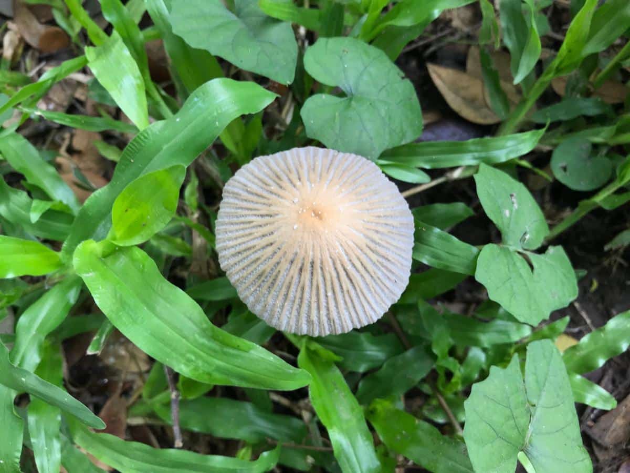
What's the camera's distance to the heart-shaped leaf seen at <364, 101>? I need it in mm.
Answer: 158
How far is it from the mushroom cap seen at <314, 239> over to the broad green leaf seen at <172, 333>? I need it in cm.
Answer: 3.0
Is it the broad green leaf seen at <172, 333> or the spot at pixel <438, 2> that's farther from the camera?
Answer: spot at pixel <438, 2>
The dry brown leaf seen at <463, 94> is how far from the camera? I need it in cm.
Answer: 19.5
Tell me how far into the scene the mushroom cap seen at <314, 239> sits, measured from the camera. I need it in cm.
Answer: 13.6
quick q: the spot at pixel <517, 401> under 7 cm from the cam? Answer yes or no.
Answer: no
